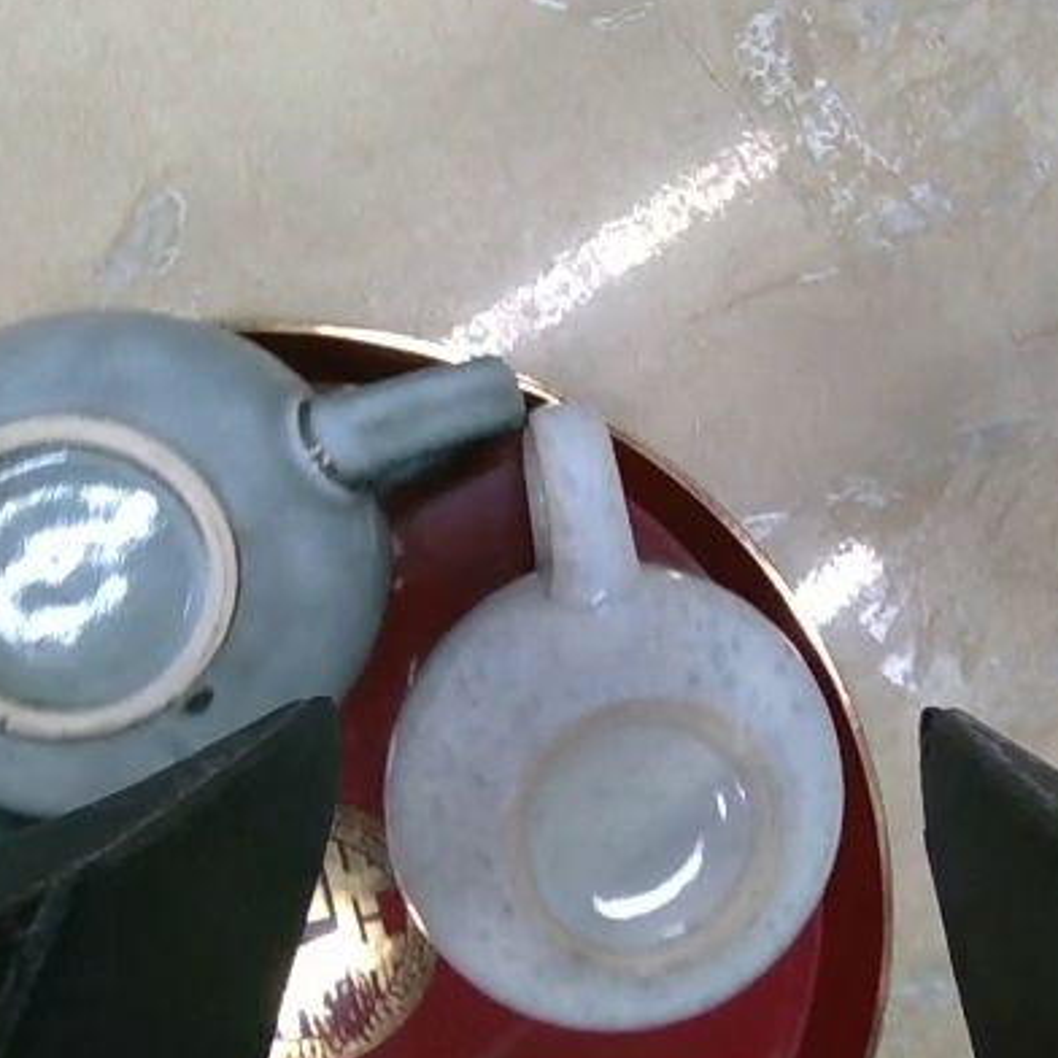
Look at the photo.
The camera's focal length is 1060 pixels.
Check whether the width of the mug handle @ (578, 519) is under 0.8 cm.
no

